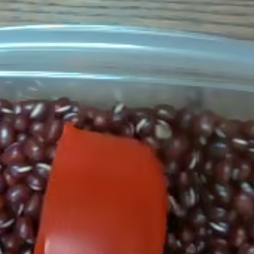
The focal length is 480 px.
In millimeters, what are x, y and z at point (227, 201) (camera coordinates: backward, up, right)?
(-156, -23, 30)

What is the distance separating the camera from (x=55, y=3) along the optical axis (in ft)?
0.657

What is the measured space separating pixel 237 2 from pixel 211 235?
99mm

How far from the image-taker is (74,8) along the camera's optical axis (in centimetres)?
20.1

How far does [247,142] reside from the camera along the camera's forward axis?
0.524 ft

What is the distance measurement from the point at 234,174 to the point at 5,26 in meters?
0.107

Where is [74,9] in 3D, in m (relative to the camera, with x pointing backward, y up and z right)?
(-0.201, 0.047, -0.022)

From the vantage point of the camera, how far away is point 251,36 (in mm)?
208

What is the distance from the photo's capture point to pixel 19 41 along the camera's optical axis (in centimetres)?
12.8

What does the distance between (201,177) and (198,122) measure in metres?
0.017

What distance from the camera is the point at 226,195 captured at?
15.6 centimetres

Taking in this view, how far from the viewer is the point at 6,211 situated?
0.462 feet

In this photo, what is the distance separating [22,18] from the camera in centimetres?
19.8

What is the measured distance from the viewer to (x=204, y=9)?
0.679ft

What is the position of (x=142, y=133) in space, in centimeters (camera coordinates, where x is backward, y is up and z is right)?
(-15.9, -0.2, 0.4)
